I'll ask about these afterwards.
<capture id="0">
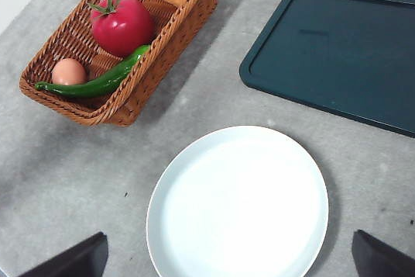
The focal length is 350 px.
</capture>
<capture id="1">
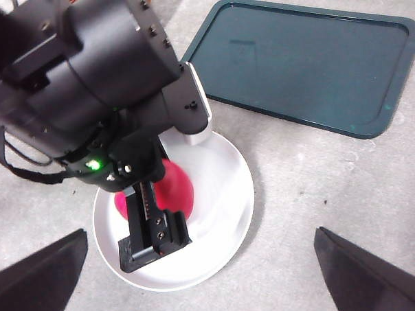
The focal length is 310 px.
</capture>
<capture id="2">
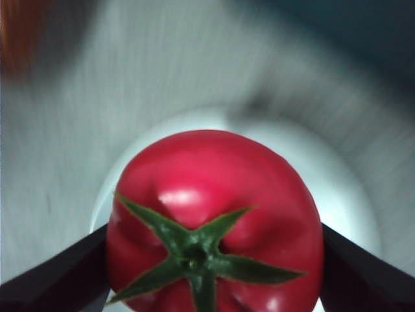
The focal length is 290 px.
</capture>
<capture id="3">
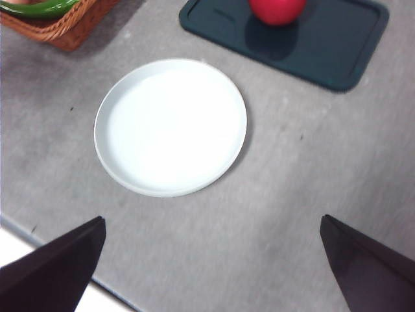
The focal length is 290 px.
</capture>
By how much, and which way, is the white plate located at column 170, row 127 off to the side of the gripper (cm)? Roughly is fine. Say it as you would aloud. Five centimetres left.
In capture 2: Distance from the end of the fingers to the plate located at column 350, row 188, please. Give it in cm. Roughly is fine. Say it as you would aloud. Eleven centimetres.
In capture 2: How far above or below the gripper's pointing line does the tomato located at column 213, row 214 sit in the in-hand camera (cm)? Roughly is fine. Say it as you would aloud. Three centimetres up.
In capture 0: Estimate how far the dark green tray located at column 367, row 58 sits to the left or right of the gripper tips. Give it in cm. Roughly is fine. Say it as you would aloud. Fifteen centimetres right.
